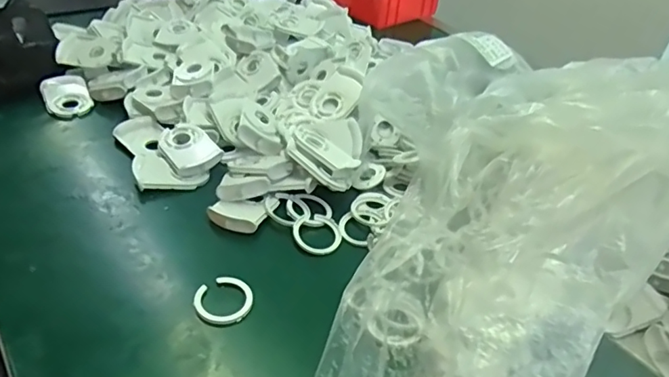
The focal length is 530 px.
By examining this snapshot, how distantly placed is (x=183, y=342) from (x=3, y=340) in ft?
0.46

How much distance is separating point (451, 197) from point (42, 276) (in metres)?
0.38

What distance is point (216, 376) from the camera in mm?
418

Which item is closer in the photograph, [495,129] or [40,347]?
[40,347]

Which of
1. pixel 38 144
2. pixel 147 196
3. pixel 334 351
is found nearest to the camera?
pixel 334 351

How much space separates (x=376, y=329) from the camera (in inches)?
16.98

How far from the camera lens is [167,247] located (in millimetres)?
542

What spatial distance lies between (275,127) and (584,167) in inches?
14.74

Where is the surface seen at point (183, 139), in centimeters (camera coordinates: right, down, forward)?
(-19.1, -6.2, 66.6)

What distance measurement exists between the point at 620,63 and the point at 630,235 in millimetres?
221

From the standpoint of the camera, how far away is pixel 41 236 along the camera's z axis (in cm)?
52.6

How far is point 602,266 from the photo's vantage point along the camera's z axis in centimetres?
41.6

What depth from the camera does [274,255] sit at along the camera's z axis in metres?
0.54

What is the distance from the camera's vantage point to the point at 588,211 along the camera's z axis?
1.506ft

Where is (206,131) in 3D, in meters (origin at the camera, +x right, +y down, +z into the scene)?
(-0.164, -0.072, 0.673)

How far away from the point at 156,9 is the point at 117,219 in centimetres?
51.3

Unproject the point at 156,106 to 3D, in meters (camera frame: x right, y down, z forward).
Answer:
(-0.239, -0.110, 0.709)

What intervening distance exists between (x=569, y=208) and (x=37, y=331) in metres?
0.46

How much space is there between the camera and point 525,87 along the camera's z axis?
1.766ft

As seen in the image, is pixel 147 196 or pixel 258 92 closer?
pixel 147 196

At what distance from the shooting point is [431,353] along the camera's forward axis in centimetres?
41.5

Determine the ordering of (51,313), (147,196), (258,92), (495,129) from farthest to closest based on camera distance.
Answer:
(258,92), (147,196), (495,129), (51,313)

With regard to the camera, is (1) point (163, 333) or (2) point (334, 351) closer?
(2) point (334, 351)
